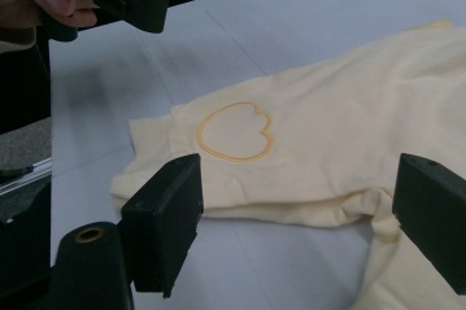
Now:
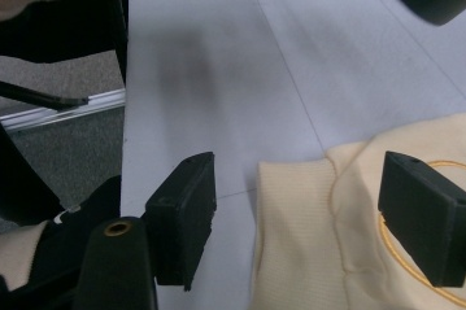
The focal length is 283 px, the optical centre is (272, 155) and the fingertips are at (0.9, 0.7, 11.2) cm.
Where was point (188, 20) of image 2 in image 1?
[93, 62]
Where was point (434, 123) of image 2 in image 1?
[232, 86]
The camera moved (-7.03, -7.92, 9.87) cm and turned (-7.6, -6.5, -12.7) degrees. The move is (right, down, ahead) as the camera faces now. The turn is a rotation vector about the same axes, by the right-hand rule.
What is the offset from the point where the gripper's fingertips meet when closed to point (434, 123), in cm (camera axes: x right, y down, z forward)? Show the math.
Same point in image 1: (232, 86)
Lens distortion: small
With the camera's turn undone = (232, 86) rotated by (7.6, 6.5, 12.7) degrees = (284, 42)
Disparity in x = 284 − 434 = -150 px
Pixels from centre = 284 − 272 = 12 px
Depth = (focal length × move right − pixels from centre × move ahead) / disparity = (283 × (-7.03) − 12 × 9.87) / (-150) = (-1989.49 − 118.44) / (-150) = -2107.93 / (-150) = 14.1 cm
Right of the camera = (x − centre x) × depth / focal length = (434 − 272) × 14.1 / 283 = 8.1 cm
Down from the camera = (y − centre y) × depth / focal length = (123 − 155) × 14.1 / 283 = -1.6 cm
From the fingertips = (right, down, depth) − fingertips = (8.1, -1.6, 14.1) − (0.9, 0.7, 11.2) = (7.2, -2.3, 2.9) cm
Between the fingers? no
